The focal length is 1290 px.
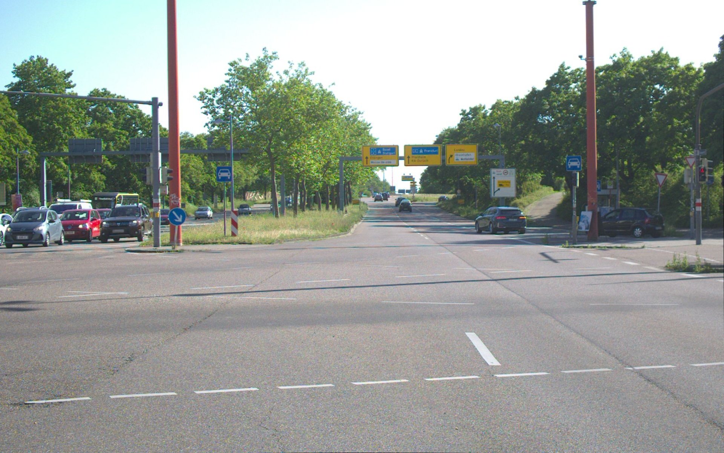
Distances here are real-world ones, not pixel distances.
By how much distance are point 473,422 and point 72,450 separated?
2.91 m

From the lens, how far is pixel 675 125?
7394 cm

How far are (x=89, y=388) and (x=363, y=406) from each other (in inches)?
100.0

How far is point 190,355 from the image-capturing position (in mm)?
13306

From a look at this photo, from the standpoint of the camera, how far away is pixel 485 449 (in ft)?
27.1

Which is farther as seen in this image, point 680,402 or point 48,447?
point 680,402

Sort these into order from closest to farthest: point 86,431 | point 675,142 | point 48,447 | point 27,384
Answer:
1. point 48,447
2. point 86,431
3. point 27,384
4. point 675,142

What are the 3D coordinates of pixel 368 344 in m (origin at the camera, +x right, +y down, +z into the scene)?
(0.10, 1.35, 14.37)

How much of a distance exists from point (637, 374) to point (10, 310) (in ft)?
33.5

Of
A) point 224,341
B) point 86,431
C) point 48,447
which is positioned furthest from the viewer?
point 224,341

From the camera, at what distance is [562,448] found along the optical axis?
8.33 meters

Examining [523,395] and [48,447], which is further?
[523,395]

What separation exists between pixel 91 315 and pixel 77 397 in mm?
7583

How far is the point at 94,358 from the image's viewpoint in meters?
13.1

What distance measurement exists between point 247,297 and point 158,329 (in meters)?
5.25

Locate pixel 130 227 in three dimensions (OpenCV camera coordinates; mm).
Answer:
(-9650, 230, 54427)

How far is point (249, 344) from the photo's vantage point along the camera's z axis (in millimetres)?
14211

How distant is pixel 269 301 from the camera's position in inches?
802

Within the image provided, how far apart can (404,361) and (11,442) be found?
515cm

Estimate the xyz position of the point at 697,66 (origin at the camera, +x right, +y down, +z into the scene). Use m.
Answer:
(18.76, -8.58, 71.78)

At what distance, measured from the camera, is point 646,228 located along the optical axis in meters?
60.3

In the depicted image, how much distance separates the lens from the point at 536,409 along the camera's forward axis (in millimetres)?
10030
